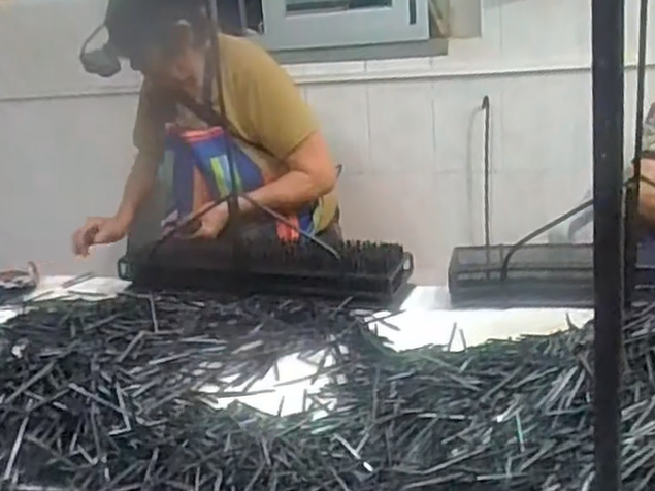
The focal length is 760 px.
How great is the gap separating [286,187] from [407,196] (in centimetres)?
64.6

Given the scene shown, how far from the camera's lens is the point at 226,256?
1.48 meters

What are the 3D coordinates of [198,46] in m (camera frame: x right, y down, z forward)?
(-0.262, -0.404, 1.543)

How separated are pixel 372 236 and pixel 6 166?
1.39 m

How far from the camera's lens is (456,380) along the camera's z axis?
1012 mm

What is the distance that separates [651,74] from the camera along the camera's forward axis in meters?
1.44

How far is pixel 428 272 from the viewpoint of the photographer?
2.13 meters

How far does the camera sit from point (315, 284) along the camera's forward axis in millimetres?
1420

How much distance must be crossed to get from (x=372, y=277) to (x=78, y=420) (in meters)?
0.68

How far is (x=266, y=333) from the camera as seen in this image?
4.240ft

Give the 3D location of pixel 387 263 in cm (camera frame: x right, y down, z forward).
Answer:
(11.0, 3.3, 139.2)

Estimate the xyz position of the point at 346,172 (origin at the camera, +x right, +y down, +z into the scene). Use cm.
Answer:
(5.4, -21.2, 220.2)

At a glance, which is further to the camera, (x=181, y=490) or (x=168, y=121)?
(x=168, y=121)

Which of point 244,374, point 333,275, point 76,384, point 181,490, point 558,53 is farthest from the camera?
point 558,53

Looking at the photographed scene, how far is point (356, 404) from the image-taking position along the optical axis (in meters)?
1.03

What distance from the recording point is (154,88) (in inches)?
63.01

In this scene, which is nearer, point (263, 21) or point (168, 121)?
point (168, 121)

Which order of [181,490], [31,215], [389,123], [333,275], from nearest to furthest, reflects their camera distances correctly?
[181,490] < [333,275] < [389,123] < [31,215]

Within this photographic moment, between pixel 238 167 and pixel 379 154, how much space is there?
643 mm

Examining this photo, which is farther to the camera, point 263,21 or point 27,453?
point 263,21

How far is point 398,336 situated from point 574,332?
300mm

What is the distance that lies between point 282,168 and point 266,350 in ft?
1.57

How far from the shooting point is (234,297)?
1417mm
